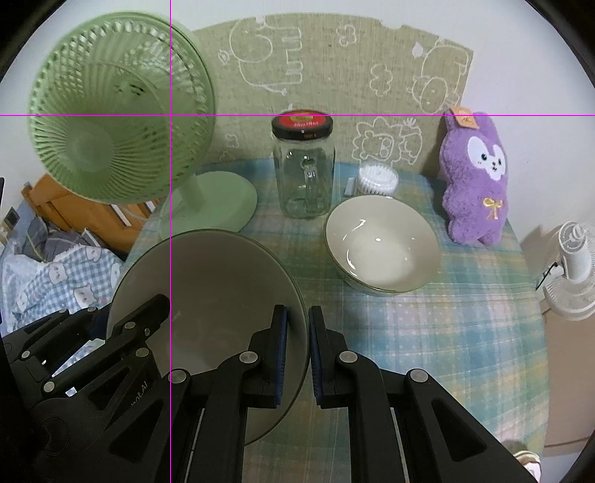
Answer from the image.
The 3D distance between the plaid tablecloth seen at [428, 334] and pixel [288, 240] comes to 214 mm.
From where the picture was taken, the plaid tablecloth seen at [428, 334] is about 220 mm away.
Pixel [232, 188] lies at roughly 343 mm from the camera.
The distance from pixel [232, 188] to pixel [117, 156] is 219 mm.
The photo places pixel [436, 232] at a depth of 301 mm.
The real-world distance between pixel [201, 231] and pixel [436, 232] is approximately 321 mm.
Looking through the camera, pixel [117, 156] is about 129 mm away.
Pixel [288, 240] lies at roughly 305 mm from the camera.
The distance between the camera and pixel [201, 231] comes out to 131 mm.
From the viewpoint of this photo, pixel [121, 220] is 572 mm away.
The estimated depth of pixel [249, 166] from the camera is 394 mm.
